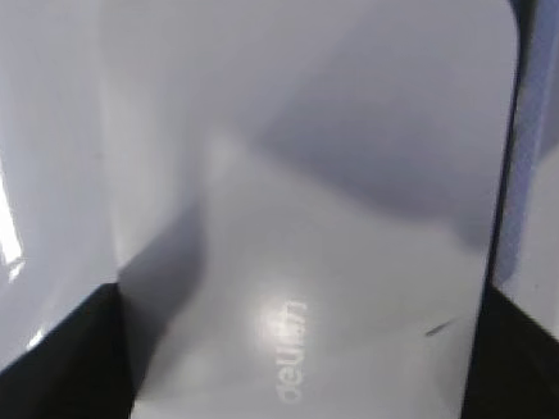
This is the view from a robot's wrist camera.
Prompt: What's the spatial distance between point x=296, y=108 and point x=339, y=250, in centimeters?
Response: 2.3 cm

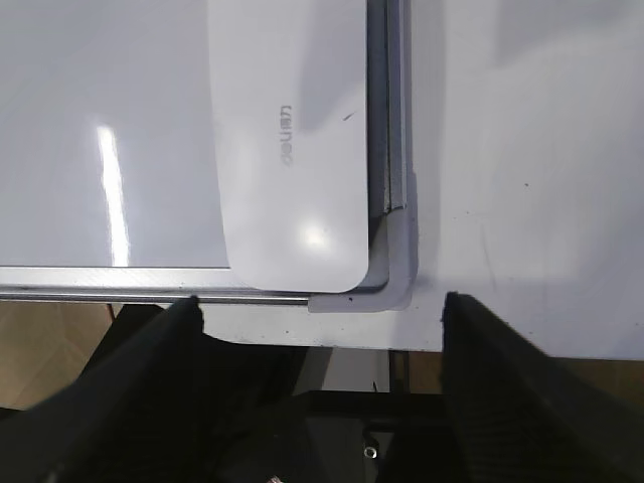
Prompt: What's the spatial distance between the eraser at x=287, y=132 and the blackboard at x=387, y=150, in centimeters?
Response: 4.9 cm

